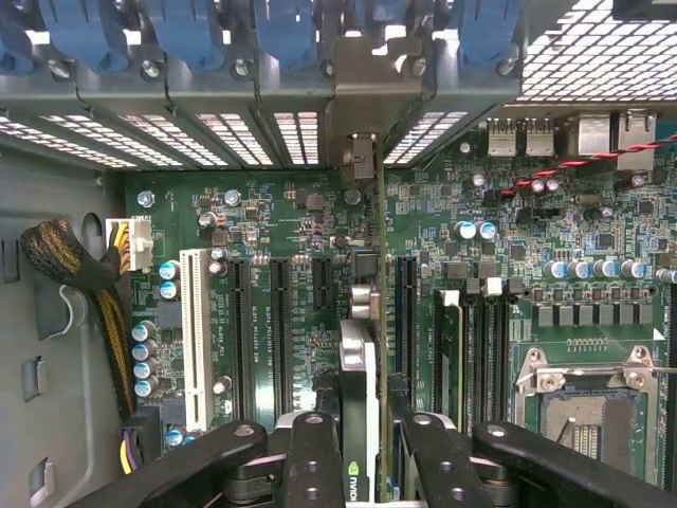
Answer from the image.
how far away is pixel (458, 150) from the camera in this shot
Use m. ~0.202 m.
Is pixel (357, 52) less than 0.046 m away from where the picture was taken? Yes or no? No.
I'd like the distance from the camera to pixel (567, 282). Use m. ~0.211 m.
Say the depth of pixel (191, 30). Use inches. ~3.2 in.
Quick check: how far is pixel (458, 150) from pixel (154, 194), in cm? ~14.9 cm.
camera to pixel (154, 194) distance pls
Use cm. ~20.1 cm.
